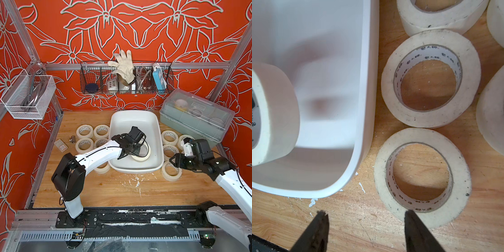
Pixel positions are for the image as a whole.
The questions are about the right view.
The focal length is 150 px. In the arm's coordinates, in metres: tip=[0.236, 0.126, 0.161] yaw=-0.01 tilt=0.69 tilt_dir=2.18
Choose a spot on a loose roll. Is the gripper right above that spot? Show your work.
Loose roll: pixel (461, 188)
Where the gripper would land: (408, 176)
Error right in the picture ≈ 0.064 m
Error up in the picture ≈ 0.000 m
Picture right, in the arm's axes = (cos(yaw), sin(yaw)) = (cos(-0.01), sin(-0.01)) = (1.000, -0.010)
Picture up, in the arm's axes = (-sin(yaw), cos(yaw)) = (0.010, 1.000)
Move = error right × picture right + error up × picture up = 0.064 × (1.000, -0.010) + 0.000 × (0.010, 1.000) = (0.064, -0.001) m
New position = tip + move = (0.236, 0.126) + (0.064, -0.001) = (0.300, 0.125) m
Distance to move = √(0.064² + (-0.001)²) = 0.064 m
Lined up (within 0.02 m)? 0.064 ≥ 0.02, so no
